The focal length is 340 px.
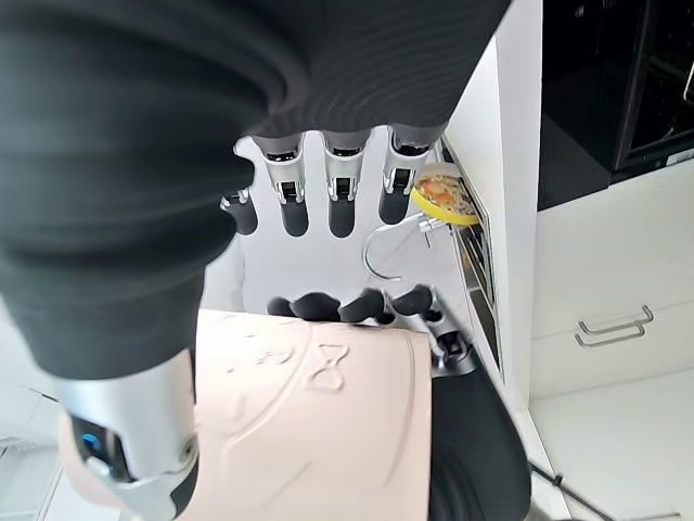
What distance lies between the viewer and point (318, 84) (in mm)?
72

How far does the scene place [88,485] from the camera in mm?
137

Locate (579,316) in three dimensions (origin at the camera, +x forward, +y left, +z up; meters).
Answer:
(0.789, -0.574, -0.086)

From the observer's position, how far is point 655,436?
90.8cm

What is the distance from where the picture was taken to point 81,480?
14.0 cm

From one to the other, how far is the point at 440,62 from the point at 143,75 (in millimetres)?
60

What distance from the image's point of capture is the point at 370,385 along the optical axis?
0.487 feet

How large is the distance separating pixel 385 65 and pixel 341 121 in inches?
0.70

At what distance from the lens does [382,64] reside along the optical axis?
70 mm

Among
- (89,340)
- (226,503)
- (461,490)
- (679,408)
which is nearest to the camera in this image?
(89,340)

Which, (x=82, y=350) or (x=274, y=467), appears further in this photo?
(x=274, y=467)

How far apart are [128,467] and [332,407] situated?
0.286 ft

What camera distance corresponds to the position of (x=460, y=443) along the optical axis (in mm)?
188

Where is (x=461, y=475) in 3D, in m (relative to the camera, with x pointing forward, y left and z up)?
(0.182, -0.070, -0.104)

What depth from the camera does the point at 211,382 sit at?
157 millimetres

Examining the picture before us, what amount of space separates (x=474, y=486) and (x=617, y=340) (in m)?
0.916

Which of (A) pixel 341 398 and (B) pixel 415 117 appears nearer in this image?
(B) pixel 415 117
